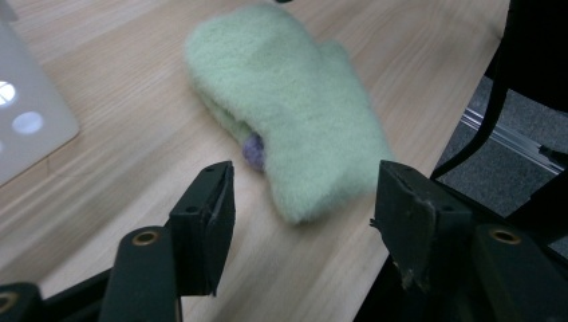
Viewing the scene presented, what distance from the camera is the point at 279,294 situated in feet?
0.353

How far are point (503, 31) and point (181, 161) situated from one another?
246 mm

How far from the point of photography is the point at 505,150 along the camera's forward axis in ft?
2.904

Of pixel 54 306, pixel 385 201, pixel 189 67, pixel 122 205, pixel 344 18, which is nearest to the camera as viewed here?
pixel 54 306

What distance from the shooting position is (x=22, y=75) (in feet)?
0.309

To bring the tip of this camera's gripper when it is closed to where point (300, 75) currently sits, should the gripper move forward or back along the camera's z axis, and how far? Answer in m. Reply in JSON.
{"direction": "forward", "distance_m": 0.022}

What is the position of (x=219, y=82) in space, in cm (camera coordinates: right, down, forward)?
(-2.8, -3.5, 13.0)

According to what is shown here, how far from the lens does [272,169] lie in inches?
4.55

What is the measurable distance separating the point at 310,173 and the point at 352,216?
30mm

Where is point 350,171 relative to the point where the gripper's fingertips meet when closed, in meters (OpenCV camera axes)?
(0.017, -0.002, 0.008)

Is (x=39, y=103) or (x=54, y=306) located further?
(x=39, y=103)

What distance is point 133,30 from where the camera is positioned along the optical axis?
6.66 inches

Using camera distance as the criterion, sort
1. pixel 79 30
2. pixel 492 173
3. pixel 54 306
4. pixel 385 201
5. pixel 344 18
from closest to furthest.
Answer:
pixel 54 306 < pixel 385 201 < pixel 79 30 < pixel 344 18 < pixel 492 173

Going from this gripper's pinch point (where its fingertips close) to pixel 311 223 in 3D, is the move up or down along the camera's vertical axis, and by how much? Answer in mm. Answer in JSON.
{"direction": "down", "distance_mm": 20}

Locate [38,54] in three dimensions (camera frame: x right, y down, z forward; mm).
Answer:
(-128, -55, 150)

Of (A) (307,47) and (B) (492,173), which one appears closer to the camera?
(A) (307,47)

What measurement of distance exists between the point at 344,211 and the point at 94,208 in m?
0.103

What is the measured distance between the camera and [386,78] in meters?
0.175

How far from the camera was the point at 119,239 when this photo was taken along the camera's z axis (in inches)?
4.31

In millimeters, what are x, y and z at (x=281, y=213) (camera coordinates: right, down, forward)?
(0, 21, 116)

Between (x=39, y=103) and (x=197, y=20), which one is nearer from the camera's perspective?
(x=39, y=103)

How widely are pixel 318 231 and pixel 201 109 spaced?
82 millimetres

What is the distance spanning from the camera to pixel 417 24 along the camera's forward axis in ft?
0.679

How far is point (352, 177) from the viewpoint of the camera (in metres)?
0.121

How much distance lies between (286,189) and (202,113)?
6.2 cm

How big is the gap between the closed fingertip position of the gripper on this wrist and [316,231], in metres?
0.025

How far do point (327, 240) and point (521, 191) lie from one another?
3.143 feet
